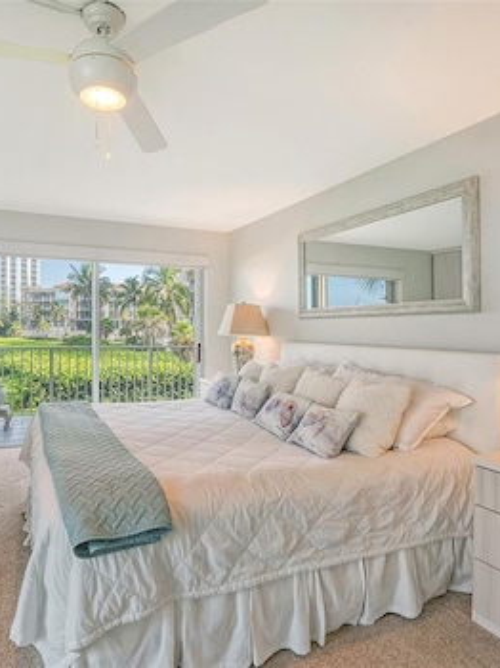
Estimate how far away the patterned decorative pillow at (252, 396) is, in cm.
308.2
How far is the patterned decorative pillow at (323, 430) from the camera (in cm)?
227.3
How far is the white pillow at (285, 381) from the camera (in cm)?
321.5
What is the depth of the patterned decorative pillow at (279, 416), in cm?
261.7
